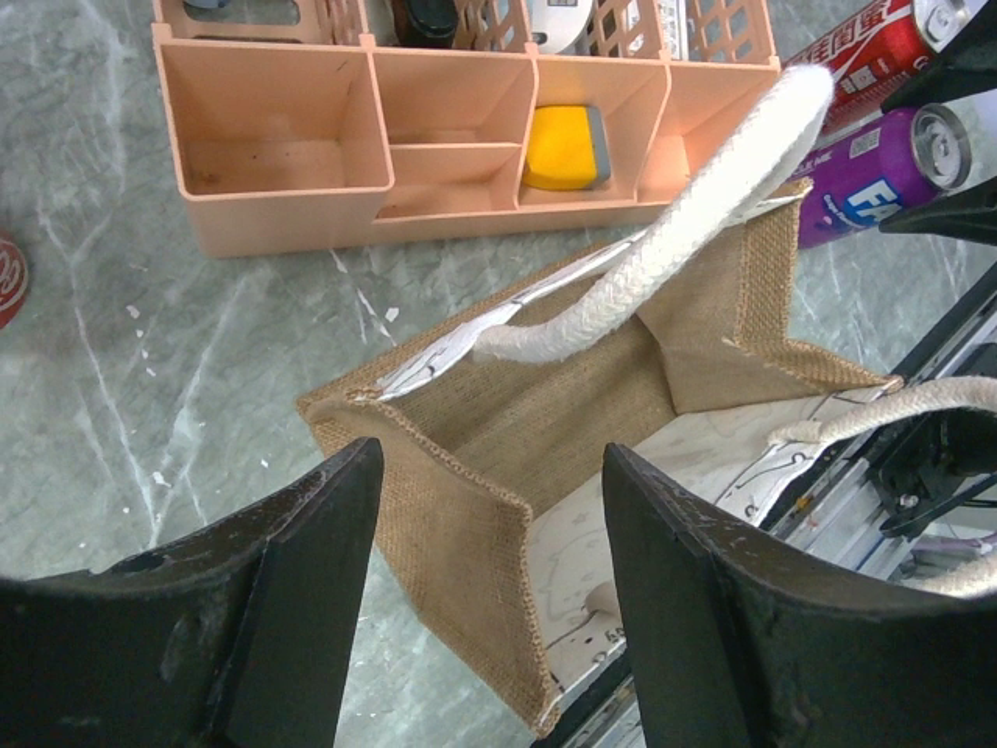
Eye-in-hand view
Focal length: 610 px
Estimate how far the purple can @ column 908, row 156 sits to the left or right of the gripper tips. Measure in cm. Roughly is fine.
right 25 centimeters
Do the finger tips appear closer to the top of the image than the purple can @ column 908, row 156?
no
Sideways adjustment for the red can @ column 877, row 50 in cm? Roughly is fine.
right 23 centimeters
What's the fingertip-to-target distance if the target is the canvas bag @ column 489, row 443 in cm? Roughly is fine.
about 21 centimeters
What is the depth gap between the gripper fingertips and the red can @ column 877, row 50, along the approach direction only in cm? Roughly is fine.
about 32 centimeters
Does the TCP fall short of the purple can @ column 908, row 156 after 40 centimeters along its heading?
no
